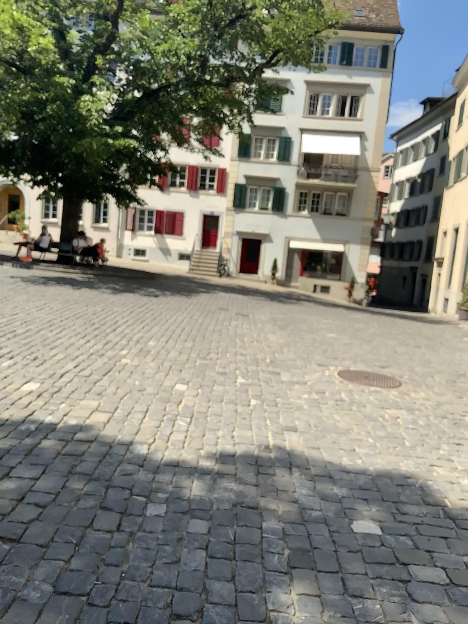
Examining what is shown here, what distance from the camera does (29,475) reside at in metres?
3.12

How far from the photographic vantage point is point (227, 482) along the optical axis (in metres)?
3.33

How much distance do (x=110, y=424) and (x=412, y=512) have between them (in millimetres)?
2241

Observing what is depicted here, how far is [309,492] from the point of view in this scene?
131 inches

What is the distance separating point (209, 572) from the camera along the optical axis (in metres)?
2.42

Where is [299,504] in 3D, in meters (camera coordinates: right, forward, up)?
(0.39, 3.15, -1.16)

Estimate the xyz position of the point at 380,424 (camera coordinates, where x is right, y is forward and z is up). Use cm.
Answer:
(130, 470, -102)

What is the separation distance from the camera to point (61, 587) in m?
2.21

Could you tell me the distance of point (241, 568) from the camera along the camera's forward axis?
2477 millimetres

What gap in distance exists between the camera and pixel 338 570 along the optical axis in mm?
2555

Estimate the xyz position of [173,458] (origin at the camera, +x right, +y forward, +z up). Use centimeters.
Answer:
(-42, 360, -101)

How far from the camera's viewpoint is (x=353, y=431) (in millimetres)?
4469

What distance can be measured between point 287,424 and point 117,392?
157cm

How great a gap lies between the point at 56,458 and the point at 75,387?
1440 millimetres

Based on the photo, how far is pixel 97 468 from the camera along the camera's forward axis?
10.9ft

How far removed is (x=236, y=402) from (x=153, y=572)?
257 cm
